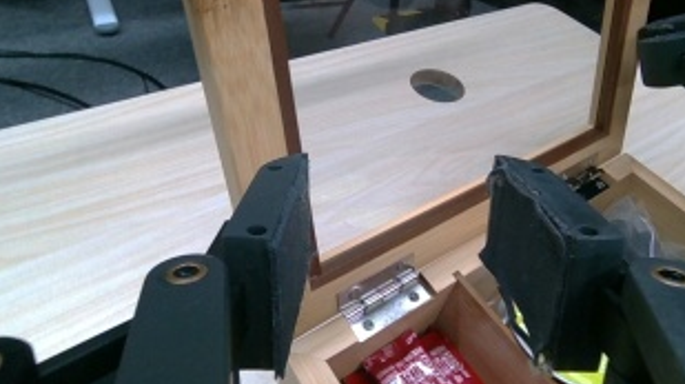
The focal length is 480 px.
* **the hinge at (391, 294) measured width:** 1.9 cm
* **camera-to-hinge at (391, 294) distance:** 19.5 cm
